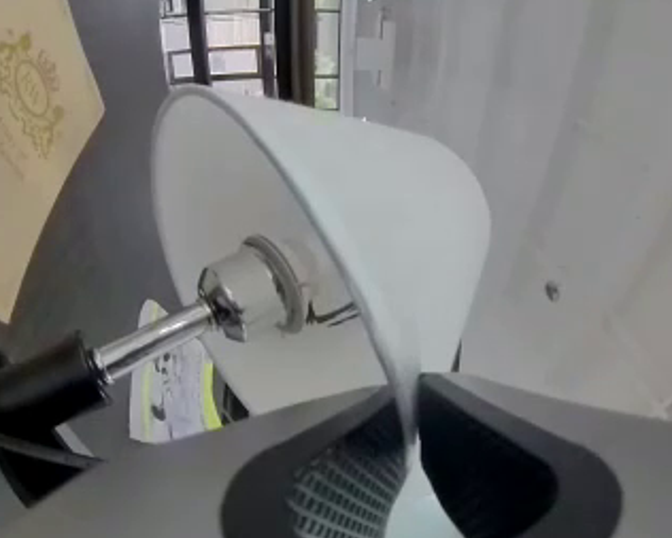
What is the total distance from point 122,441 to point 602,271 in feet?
10.397

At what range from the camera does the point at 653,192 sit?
5.244 ft

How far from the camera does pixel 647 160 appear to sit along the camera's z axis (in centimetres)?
157.6

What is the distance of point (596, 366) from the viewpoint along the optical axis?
2.437m

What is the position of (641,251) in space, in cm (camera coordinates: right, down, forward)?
(232.1, -5.8, 181.2)

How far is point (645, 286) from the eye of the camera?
1823 mm

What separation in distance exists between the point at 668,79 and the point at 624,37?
507mm

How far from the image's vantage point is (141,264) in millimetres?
520

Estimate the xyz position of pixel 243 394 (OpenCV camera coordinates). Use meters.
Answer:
(-0.067, 0.090, 0.227)

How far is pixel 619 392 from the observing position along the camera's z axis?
7.145ft

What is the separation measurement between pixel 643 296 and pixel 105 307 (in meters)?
3.070

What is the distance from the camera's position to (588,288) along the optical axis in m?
2.416

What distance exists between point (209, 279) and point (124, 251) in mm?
398

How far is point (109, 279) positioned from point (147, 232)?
0.160 m

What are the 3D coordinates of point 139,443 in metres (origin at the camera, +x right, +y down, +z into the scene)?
(-0.276, 0.245, 0.404)

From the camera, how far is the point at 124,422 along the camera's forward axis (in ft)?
1.275

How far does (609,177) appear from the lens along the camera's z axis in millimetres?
1951
